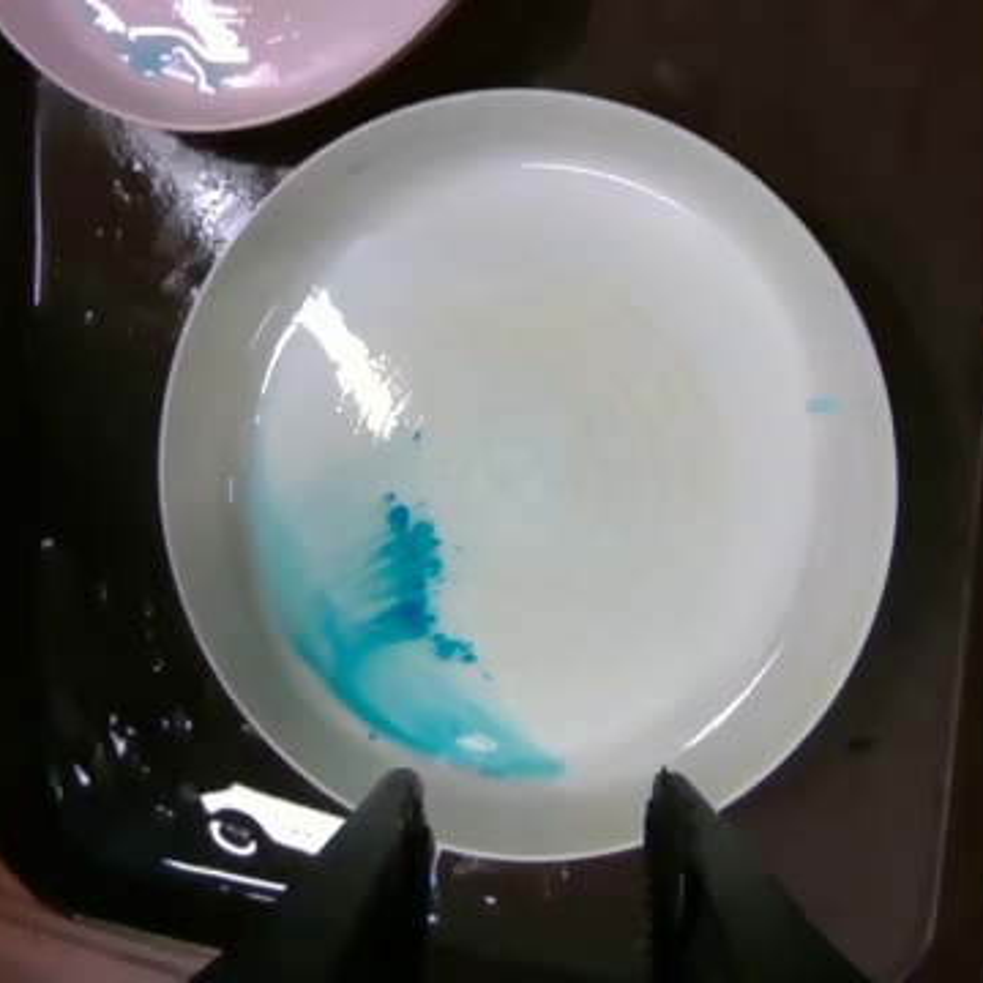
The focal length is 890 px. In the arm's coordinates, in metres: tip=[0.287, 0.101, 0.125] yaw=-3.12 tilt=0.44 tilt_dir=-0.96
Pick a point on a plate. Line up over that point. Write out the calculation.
Plate: pixel (528, 435)
Going straight down, the gripper lands at: (671, 595)
Gap right in the picture ≈ -0.037 m
Gap up in the picture ≈ 0.039 m
Picture right, in the arm's axes = (cos(yaw), sin(yaw)) = (cos(-3.12), sin(-3.12)) = (-1.000, -0.022)
Picture up, in the arm's axes = (-sin(yaw), cos(yaw)) = (0.022, -1.000)
Move = gap right × picture right + gap up × picture up = -0.037 × (-1.000, -0.022) + 0.039 × (0.022, -1.000) = (0.038, -0.038) m
Target = tip + move = (0.287, 0.101) + (0.038, -0.038) = (0.325, 0.063) m
Distance to move = √(0.038² + (-0.038)²) = 0.054 m
Already lined up (within 0.02 m)? 0.054 ≥ 0.02, so no
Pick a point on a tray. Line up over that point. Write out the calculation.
Tray: pixel (905, 110)
Going straight down, the gripper lands at: (671, 595)
Gap right in the picture ≈ 0.051 m
Gap up in the picture ≈ 0.114 m
Picture right, in the arm's axes = (cos(yaw), sin(yaw)) = (cos(-3.12), sin(-3.12)) = (-1.000, -0.022)
Picture up, in the arm's axes = (-sin(yaw), cos(yaw)) = (0.022, -1.000)
Move = gap right × picture right + gap up × picture up = 0.051 × (-1.000, -0.022) + 0.114 × (0.022, -1.000) = (-0.048, -0.115) m
Target = tip + move = (0.287, 0.101) + (-0.048, -0.115) = (0.239, -0.014) m
Distance to move = √((-0.048)² + (-0.115)²) = 0.125 m
Already lined up (within 0.02 m)? 0.125 ≥ 0.02, so no
